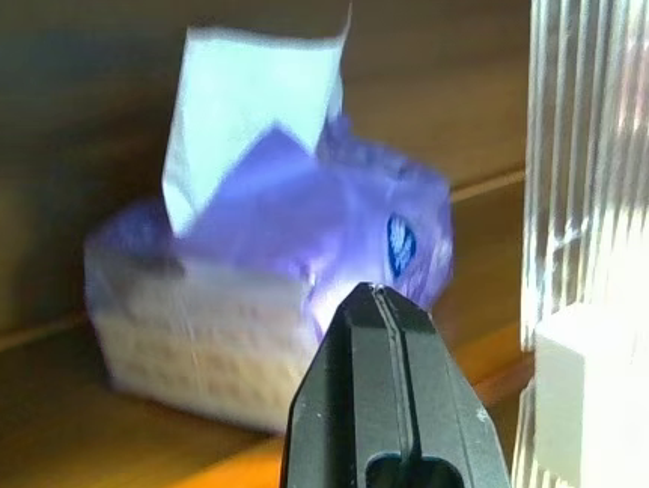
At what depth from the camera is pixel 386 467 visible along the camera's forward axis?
0.068 meters

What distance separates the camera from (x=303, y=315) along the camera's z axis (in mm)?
201

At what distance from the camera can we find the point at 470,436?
72 mm

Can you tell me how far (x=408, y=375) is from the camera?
78 mm

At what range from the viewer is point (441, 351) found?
0.083m

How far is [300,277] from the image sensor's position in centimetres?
19.9
